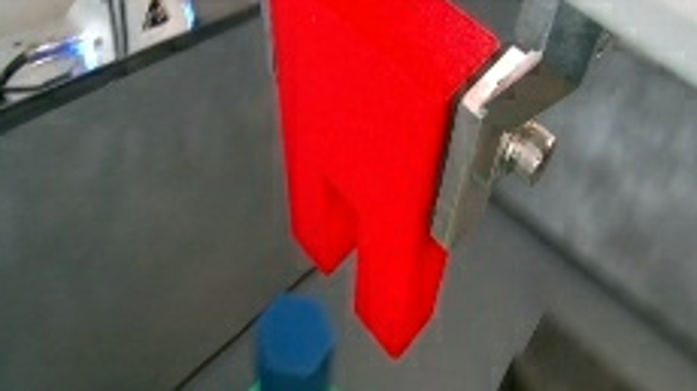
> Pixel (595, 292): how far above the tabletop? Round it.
0.00 m.
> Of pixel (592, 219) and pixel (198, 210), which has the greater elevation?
Pixel (198, 210).
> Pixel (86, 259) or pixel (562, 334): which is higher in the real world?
Pixel (86, 259).
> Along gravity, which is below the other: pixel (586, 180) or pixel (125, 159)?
Pixel (586, 180).
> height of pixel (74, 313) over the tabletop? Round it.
0.07 m.
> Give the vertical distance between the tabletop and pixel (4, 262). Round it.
0.11 m.
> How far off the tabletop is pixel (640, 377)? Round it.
0.00 m.
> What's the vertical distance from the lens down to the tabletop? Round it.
0.39 m.
